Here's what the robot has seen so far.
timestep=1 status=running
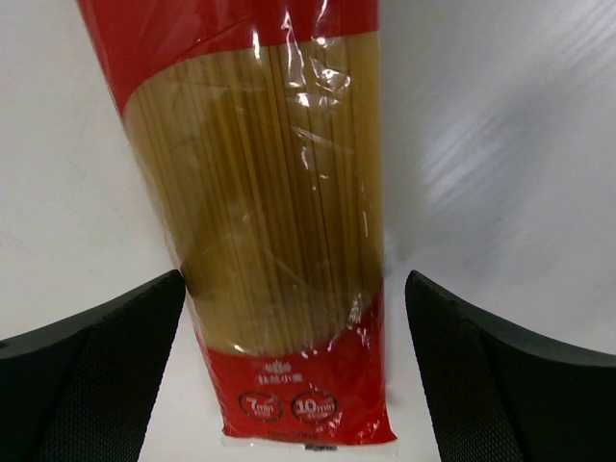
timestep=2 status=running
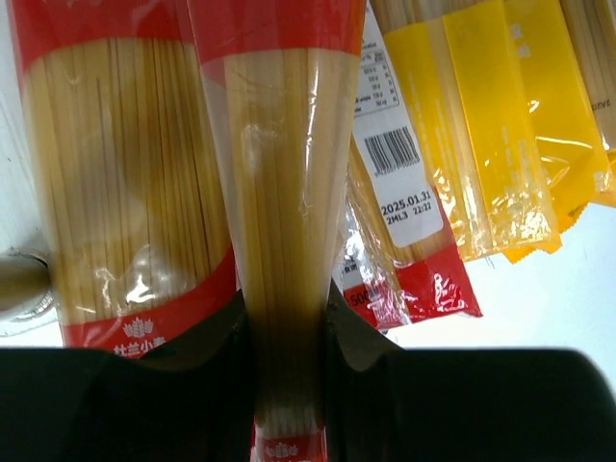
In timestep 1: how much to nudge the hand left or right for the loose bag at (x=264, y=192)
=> Left by 0.7 cm
